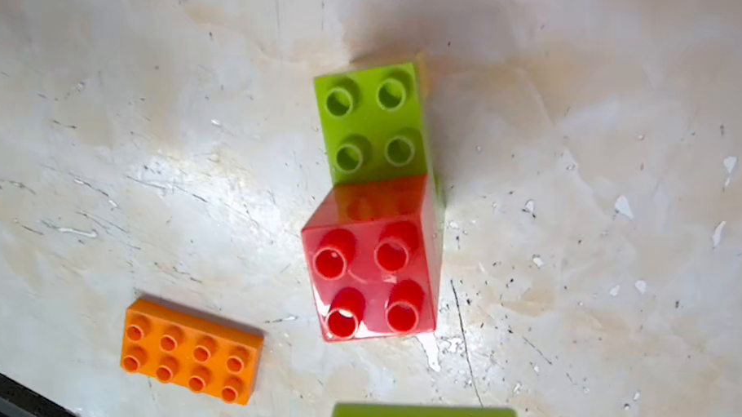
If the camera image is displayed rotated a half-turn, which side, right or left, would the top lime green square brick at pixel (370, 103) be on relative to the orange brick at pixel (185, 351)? left
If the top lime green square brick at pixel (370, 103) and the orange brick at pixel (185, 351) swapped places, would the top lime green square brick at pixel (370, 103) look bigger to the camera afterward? no
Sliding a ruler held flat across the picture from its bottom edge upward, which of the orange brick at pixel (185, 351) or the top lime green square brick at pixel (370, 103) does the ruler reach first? the orange brick
